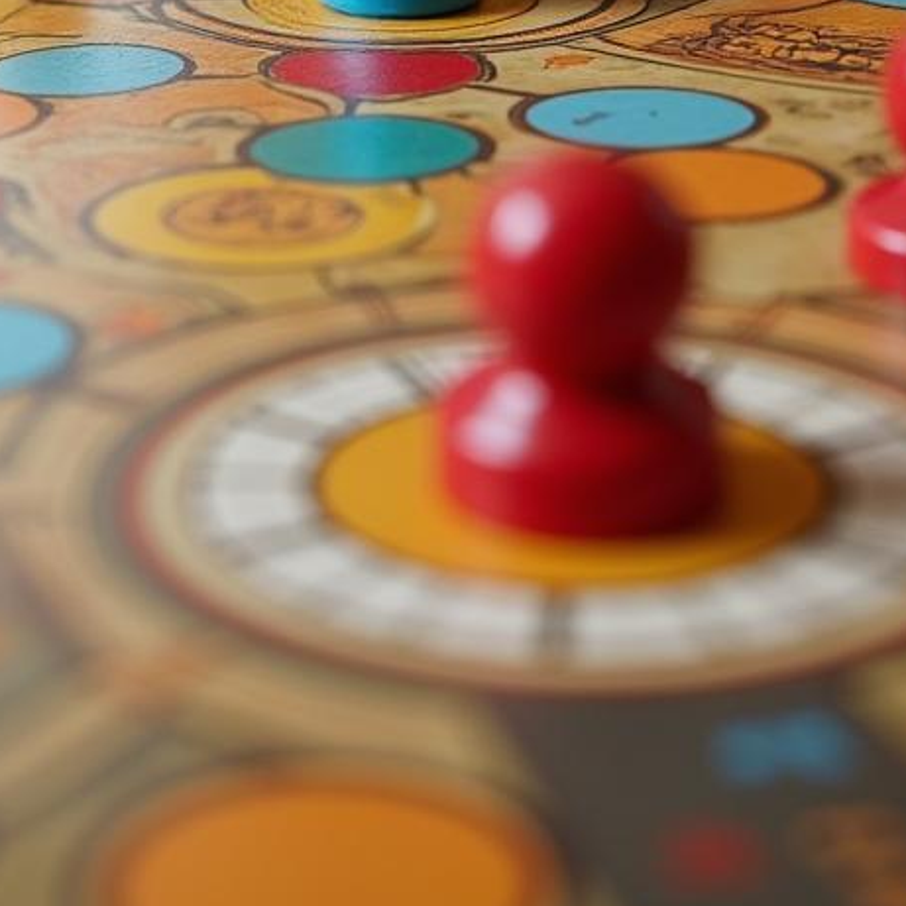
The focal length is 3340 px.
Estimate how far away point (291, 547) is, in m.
0.234
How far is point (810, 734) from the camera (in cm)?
21.3
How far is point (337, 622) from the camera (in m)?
0.225
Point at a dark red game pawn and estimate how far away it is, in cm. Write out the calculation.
Pixel: (578, 362)
Opposite edges: (570, 154), (586, 531)
Span in pixels = √((586 - 570)² + (531 - 154)²) = 377 px
Physical span ≈ 2.7 cm
Depth = focal length · physical span / span in pixels = 3340 · 2.7 / 377 = 23.9 cm
